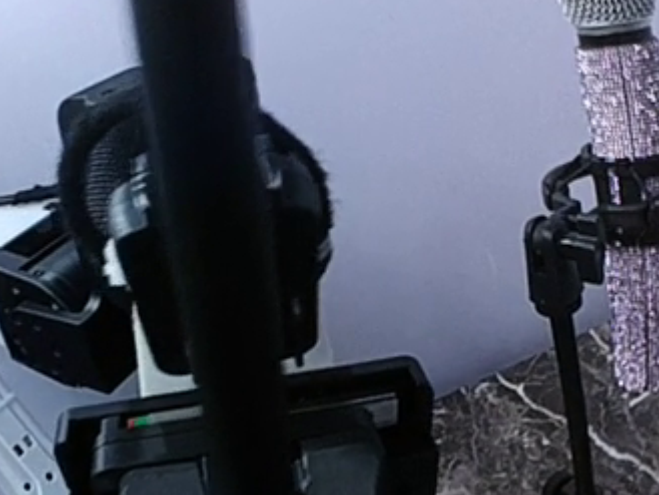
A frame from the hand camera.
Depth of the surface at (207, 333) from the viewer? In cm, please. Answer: 8.1 centimeters.
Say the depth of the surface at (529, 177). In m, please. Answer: 0.703 meters.
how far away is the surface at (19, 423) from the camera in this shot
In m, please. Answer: 0.436 meters.
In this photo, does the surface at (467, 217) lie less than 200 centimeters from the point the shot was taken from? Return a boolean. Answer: True
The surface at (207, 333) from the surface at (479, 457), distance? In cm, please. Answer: 56.6 centimeters.
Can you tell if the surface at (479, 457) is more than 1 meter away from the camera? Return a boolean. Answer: False
